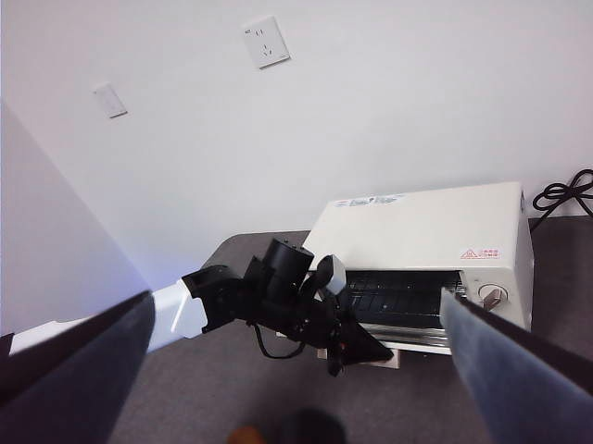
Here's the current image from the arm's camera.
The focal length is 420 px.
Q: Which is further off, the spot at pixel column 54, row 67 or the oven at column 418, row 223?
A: The spot at pixel column 54, row 67.
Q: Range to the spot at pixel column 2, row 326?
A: About 131.4 cm.
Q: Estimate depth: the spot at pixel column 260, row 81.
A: About 96.0 cm.
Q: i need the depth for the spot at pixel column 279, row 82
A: About 94.2 cm.
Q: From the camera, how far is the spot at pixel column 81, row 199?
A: About 152.3 cm.
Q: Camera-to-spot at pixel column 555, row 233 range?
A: About 83.2 cm.
